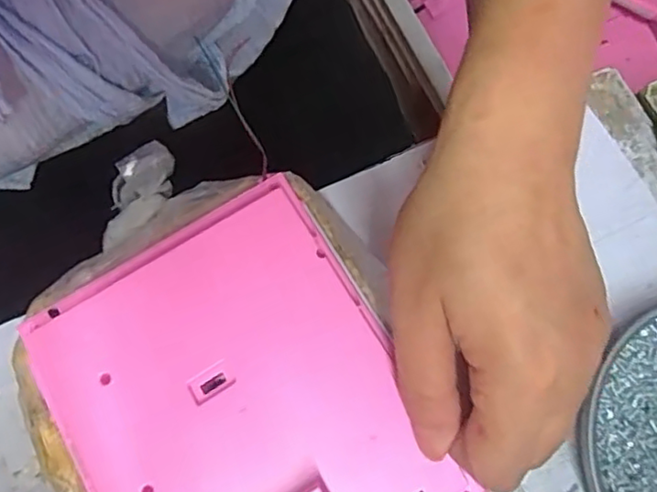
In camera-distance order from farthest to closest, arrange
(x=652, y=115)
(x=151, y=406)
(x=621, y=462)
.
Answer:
(x=652, y=115) > (x=621, y=462) > (x=151, y=406)

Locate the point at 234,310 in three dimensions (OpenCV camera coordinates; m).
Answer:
(-0.039, 0.025, 0.259)

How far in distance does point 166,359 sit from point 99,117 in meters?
0.123

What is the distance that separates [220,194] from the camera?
294 mm

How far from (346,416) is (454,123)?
0.119 metres

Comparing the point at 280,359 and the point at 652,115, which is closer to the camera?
the point at 280,359

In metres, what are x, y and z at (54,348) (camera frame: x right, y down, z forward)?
(-0.110, 0.040, 0.256)

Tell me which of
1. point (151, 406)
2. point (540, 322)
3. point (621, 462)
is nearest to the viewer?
point (540, 322)

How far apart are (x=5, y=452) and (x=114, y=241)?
11.0 centimetres

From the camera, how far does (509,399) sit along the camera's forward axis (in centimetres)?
20.4

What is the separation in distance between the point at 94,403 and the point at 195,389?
0.038m

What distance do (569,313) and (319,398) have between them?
99mm

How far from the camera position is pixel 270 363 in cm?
25.3

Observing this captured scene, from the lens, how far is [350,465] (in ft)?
0.801

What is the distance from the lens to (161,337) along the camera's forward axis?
0.841 feet

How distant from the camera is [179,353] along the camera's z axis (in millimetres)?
254

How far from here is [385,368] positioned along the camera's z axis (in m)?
0.253

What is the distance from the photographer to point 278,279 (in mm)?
262

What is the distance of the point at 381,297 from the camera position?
10.99 inches

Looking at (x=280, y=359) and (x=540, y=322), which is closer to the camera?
(x=540, y=322)

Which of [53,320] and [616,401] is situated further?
[616,401]

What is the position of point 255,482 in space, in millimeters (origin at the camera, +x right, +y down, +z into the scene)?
(-27, 87, 243)

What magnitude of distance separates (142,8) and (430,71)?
424mm
